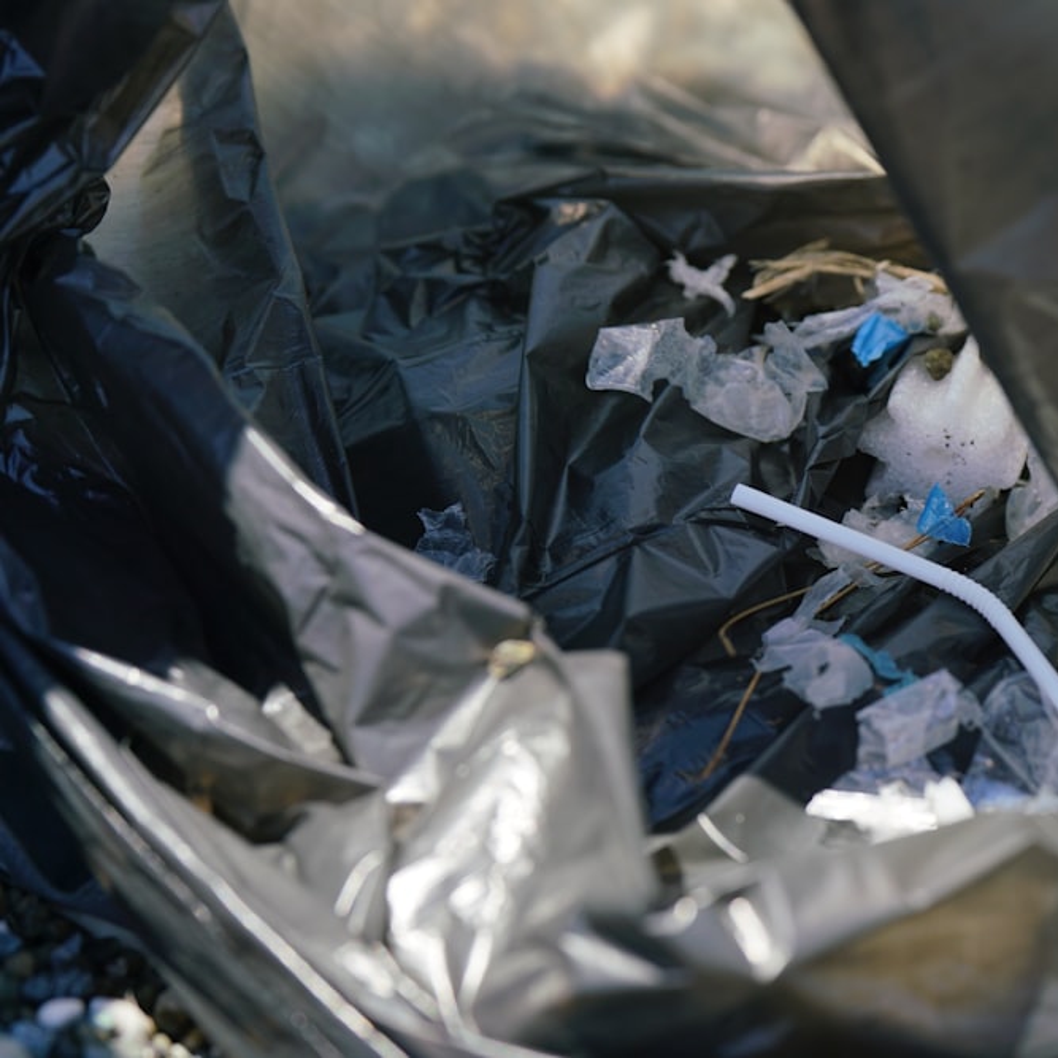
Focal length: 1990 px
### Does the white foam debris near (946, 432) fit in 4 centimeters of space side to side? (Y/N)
N

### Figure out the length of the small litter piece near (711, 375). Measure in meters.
Approximately 0.083 meters.

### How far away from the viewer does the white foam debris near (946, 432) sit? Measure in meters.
0.699 meters or so.

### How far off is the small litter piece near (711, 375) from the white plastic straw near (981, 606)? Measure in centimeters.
Looks like 14.0 centimeters.

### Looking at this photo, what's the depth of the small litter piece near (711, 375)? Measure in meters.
It's 0.710 meters away.

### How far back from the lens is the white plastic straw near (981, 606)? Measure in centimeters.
I'd say 63.6 centimeters.

